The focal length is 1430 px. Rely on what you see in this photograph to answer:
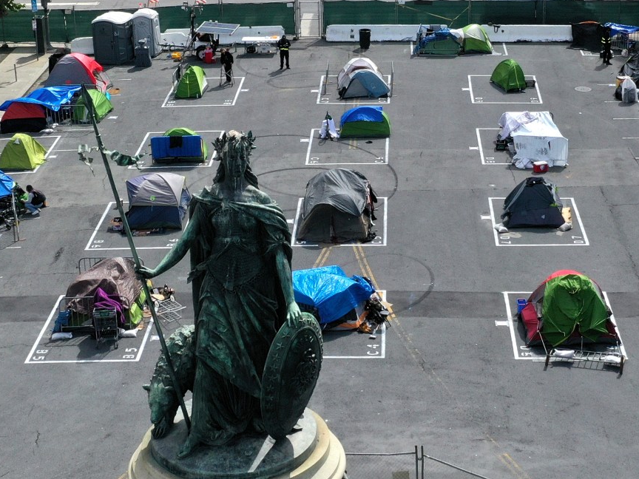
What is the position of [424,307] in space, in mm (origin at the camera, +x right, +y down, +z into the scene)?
(2652, 1683, 36123)

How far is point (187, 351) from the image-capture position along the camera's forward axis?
17505 millimetres

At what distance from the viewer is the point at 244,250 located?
17194 mm

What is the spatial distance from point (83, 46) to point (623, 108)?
2261 centimetres

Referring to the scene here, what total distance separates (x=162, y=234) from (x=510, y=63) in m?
17.5

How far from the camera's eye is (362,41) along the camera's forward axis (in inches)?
2317

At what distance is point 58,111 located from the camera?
4980cm

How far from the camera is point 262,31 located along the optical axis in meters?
60.2

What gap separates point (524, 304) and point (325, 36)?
27.7 metres

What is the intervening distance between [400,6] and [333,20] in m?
2.96

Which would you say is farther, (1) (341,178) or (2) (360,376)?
(1) (341,178)

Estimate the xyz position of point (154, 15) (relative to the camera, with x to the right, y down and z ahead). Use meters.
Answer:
(-6.75, -9.19, 58.58)

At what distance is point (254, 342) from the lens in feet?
56.9

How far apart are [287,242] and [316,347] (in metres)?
1.40

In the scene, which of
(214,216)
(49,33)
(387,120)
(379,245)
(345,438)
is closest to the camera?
(214,216)

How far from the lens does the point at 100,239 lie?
40856mm

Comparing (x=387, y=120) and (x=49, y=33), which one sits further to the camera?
(x=49, y=33)

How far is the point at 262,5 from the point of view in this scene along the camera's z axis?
61.2m

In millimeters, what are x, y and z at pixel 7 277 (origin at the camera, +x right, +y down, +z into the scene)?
(-8318, 990, 38638)

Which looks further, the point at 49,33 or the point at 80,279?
the point at 49,33

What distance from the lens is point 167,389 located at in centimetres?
1758

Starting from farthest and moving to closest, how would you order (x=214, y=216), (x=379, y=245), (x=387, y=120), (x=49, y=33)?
(x=49, y=33) → (x=387, y=120) → (x=379, y=245) → (x=214, y=216)

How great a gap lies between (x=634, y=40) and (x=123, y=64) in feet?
67.8
